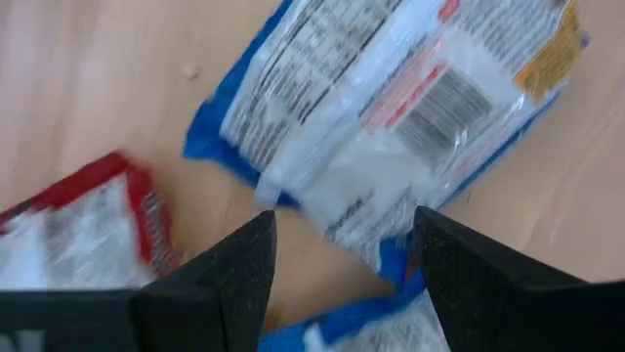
Wiping the photo from its left edge toward its right edge, which gets reached sooner, the blue-and-white packet located at column 392, row 108 or the red-edged packet located at column 79, row 220?
the red-edged packet
If a spotlight sweeping sideways lit the blue-and-white packet located at column 392, row 108 first and then the red-edged packet located at column 79, row 220, which way was it moving, right or left?
left
